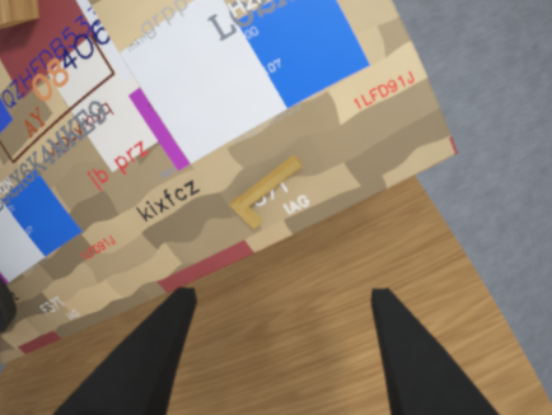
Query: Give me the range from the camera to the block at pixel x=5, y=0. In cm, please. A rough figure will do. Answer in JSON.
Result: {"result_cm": 17}
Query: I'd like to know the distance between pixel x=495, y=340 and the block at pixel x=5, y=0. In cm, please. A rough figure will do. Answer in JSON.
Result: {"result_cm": 54}
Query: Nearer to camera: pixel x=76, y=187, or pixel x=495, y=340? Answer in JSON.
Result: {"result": "pixel x=76, y=187"}
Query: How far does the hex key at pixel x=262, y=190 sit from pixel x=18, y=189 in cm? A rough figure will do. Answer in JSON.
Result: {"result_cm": 19}
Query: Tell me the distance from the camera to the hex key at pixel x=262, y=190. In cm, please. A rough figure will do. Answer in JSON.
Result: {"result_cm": 24}
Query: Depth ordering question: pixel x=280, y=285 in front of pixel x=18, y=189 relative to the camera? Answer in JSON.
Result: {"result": false}
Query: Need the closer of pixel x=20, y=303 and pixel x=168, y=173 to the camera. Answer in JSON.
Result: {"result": "pixel x=168, y=173"}
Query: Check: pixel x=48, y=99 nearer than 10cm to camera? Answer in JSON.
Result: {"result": false}
